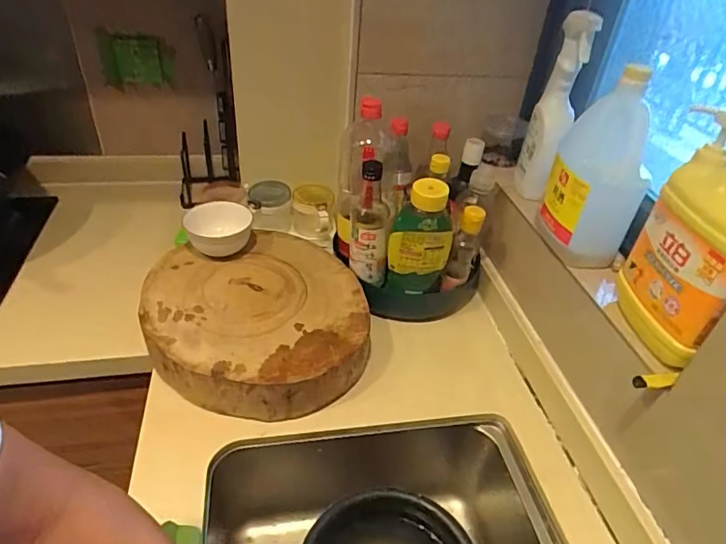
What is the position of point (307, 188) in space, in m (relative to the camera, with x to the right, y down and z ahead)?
(-0.111, -0.169, 1.001)

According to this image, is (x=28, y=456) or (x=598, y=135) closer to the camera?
(x=28, y=456)

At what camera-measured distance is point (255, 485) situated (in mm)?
725

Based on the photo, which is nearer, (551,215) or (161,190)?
(551,215)

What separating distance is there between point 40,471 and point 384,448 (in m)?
0.546

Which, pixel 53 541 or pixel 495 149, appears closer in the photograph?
pixel 53 541

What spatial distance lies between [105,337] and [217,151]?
1.577 feet

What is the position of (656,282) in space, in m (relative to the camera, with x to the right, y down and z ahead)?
(0.320, 0.011, 0.541)

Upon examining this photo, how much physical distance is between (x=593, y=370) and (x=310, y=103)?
858mm

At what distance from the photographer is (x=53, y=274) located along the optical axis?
84.4 centimetres

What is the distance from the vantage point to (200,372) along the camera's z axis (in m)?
0.639

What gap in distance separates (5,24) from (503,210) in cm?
126.3

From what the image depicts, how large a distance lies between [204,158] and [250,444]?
690 millimetres

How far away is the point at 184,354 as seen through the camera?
0.654m

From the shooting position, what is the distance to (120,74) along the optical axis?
3.329 feet

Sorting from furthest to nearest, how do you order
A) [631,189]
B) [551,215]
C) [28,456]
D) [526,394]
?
[526,394] > [551,215] > [631,189] > [28,456]

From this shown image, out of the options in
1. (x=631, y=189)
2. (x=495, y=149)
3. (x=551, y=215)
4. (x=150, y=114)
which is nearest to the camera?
(x=631, y=189)

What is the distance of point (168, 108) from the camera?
3.385ft

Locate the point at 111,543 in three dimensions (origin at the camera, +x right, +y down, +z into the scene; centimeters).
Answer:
(-18.1, 19.5, 35.7)

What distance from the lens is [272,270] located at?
810mm

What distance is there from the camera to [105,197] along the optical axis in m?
1.098

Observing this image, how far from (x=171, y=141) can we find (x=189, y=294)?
1.574 ft

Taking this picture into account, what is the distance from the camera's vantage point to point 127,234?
113.0 centimetres
